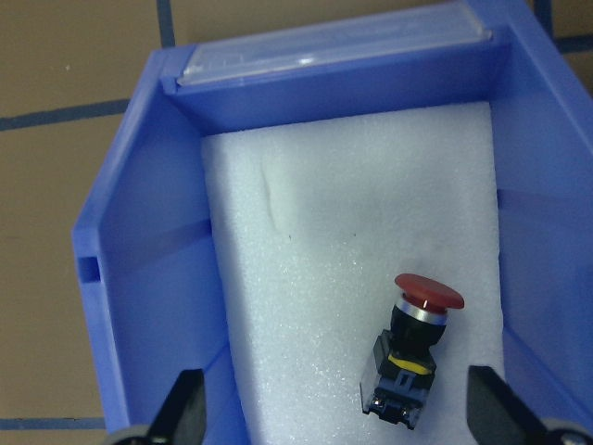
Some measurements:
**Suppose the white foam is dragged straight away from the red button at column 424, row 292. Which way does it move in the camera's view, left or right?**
Left.

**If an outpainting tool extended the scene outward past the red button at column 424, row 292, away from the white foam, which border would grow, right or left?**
Right.

